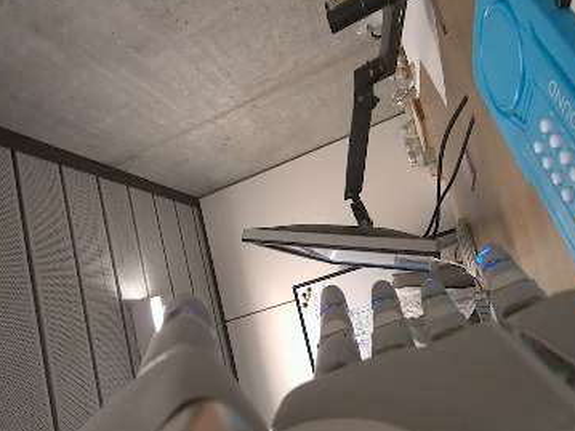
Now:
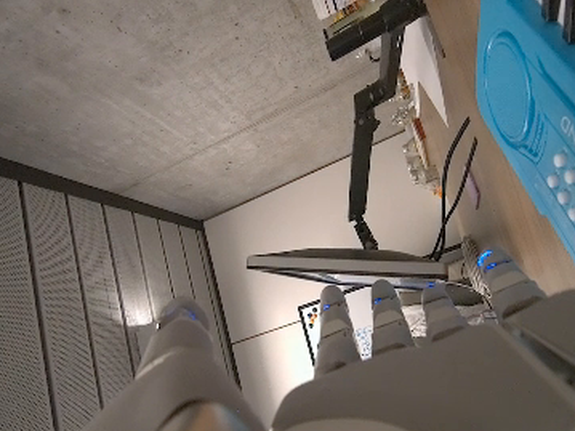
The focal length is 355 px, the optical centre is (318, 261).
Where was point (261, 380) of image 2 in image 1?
[256, 359]
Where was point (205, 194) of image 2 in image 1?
[202, 170]
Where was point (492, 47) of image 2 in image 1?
[488, 14]
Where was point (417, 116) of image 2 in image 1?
[417, 96]
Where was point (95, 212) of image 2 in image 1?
[90, 185]
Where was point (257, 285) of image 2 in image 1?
[252, 263]
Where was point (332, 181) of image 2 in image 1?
[329, 162]
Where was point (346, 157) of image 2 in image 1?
[344, 138]
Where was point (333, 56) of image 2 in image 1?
[334, 29]
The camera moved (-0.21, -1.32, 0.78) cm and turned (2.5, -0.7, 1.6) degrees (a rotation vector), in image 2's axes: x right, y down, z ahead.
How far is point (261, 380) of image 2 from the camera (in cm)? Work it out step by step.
In image 1: (256, 359)
Lens distortion: small, but non-square pixels can throw off triangulation
Depth by eye ≈ 240.8 cm
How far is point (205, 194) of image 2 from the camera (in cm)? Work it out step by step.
In image 1: (202, 170)
Lens distortion: small, but non-square pixels can throw off triangulation
Depth by eye ≈ 224.7 cm
